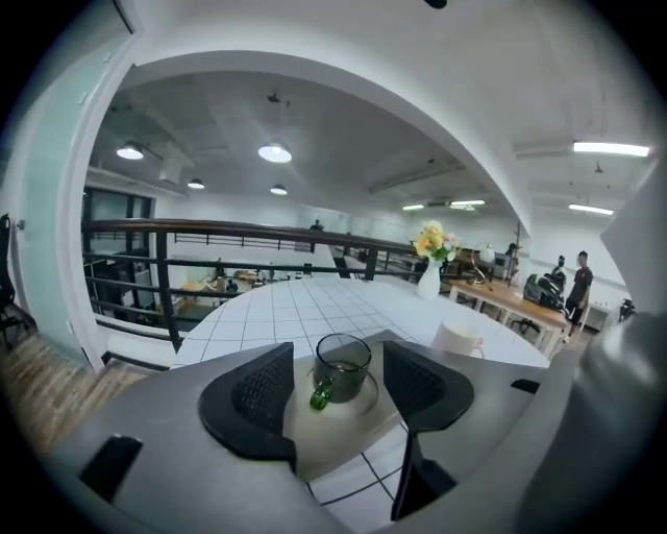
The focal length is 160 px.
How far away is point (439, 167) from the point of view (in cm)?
334.7

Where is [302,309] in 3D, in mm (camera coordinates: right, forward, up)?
(-101, 438, -123)

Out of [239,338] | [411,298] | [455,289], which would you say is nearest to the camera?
[239,338]

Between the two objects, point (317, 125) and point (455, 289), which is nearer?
point (455, 289)

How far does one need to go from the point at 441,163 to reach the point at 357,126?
2.272m

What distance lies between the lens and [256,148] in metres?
3.286

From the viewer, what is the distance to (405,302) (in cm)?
60.3

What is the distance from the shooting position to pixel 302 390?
134mm

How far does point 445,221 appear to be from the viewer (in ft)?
16.578

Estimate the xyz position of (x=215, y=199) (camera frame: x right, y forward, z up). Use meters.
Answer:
(-3.843, 4.010, 2.089)

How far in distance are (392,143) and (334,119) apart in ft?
4.569

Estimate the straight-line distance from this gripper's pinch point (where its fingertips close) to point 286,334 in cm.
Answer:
25.4

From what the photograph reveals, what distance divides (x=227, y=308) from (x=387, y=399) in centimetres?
41.0

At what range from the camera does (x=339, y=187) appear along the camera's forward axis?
16.430ft

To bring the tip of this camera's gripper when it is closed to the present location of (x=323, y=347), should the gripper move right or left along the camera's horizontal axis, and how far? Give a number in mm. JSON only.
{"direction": "left", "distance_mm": 23}

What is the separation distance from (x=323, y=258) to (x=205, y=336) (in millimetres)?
4528

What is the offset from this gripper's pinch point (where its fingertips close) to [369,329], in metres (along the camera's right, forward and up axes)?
(0.072, 0.277, -0.107)

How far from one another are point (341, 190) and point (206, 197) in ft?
14.436

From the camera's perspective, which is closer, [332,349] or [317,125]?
[332,349]

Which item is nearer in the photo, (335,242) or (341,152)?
(335,242)

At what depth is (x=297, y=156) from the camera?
384.0 centimetres

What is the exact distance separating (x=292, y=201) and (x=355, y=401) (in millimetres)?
5559

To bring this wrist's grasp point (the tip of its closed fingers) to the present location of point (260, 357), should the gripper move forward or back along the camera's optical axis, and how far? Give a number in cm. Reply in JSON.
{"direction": "back", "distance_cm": 4.6}

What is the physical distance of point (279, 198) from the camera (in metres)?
4.787

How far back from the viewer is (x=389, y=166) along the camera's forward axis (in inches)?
153.48

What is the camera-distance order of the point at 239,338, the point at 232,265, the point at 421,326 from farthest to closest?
the point at 232,265
the point at 421,326
the point at 239,338

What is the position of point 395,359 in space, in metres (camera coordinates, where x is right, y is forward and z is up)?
(0.031, 0.076, -0.050)
